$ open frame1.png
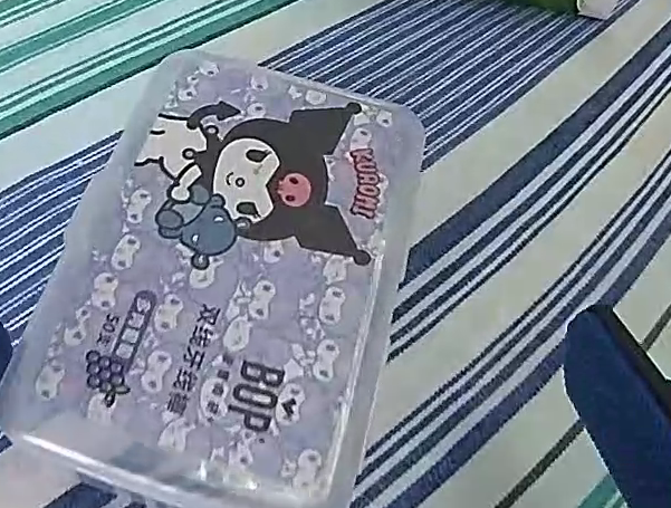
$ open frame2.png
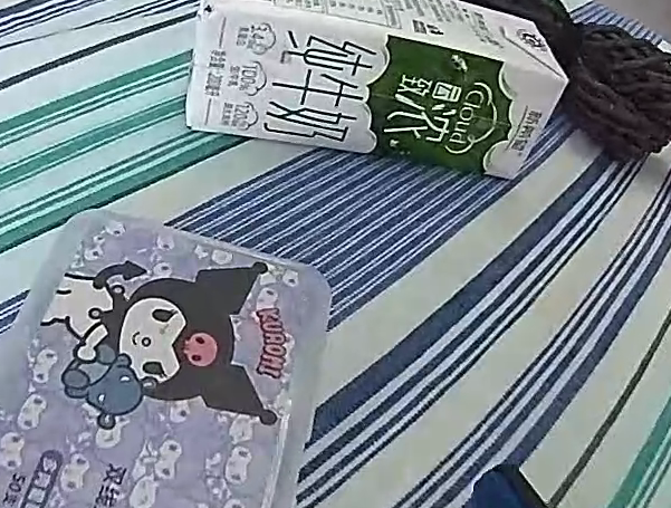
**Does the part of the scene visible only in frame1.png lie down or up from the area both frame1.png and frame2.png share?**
down

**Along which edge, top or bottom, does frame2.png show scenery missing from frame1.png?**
top

